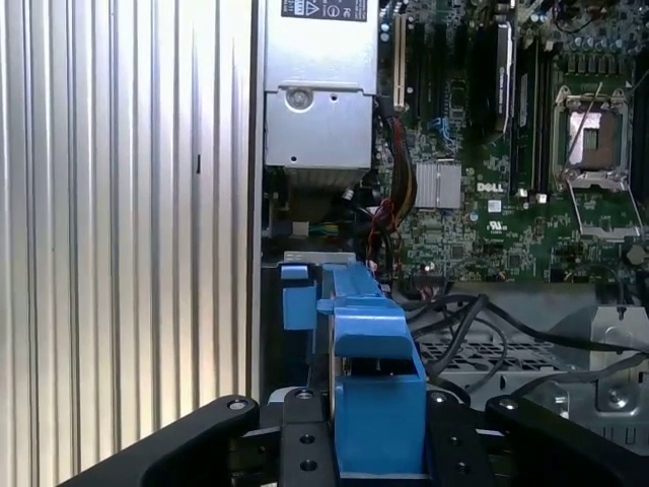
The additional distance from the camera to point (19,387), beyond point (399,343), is 10.9 in.
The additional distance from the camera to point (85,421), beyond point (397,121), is 2.8 in.
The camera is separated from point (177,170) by 15.3 in.
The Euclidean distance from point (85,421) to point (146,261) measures 6.5 in.
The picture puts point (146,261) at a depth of 15.2 in.
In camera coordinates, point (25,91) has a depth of 14.7 in.
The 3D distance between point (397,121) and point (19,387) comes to 16.6 in.
